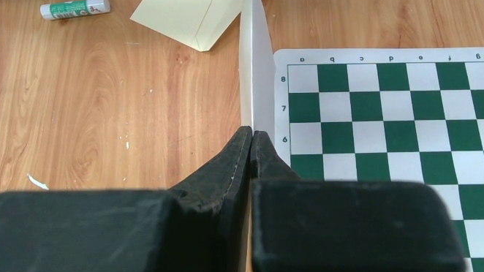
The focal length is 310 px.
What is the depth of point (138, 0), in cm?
42.6
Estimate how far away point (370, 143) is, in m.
0.362
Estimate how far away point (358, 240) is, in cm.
3.0
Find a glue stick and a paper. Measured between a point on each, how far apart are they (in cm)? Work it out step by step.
Glue stick: pixel (91, 6), depth ~ 40.3 cm
Paper: pixel (187, 9), depth ~ 42.0 cm
Difference in the image plane ~ 12.1 cm
Depth difference = 42.0 - 40.3 = 1.7 cm
Distance = sqrt(difference in the image plane**2 + depth difference**2) = sqrt(12.1**2 + 1.7**2) = 12.2 cm
